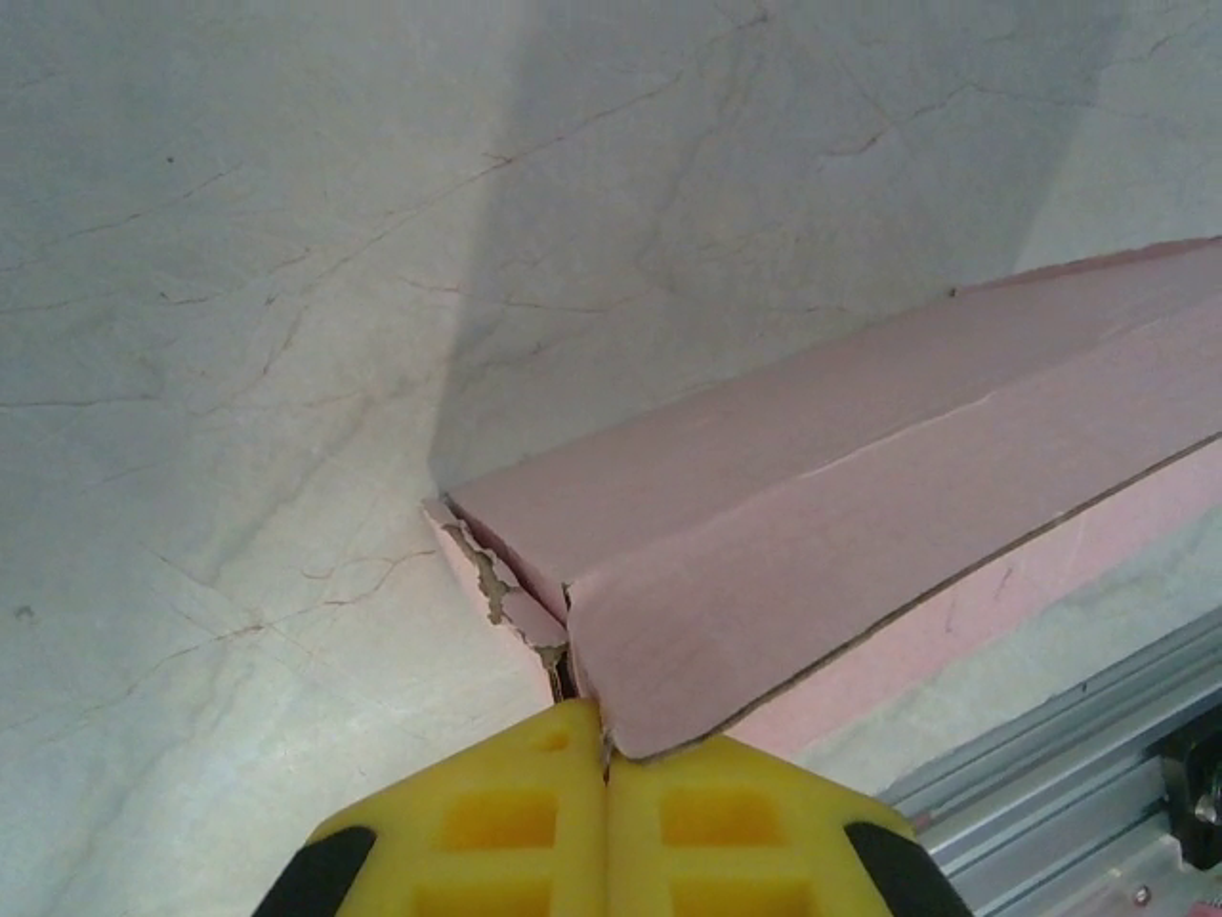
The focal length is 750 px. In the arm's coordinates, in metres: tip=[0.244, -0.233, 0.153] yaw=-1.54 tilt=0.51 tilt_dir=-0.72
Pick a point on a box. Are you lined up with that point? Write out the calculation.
Box: at (860, 497)
Spot straight below the gripper: (437, 542)
Gap right in the picture ≈ 0.039 m
Gap up in the picture ≈ 0.029 m
Picture right, in the arm's axes = (cos(yaw), sin(yaw)) = (cos(-1.54), sin(-1.54)) = (0.031, -1.000)
Picture up, in the arm's axes = (-sin(yaw), cos(yaw)) = (1.000, 0.031)
Move = gap right × picture right + gap up × picture up = 0.039 × (0.031, -1.000) + 0.029 × (1.000, 0.031) = (0.030, -0.038) m
Goal = tip + move = (0.244, -0.233) + (0.030, -0.038) = (0.274, -0.271) m
Distance to move = √(0.030² + (-0.038)²) = 0.048 m
Lined up (within 0.02 m)? 0.048 ≥ 0.02, so no
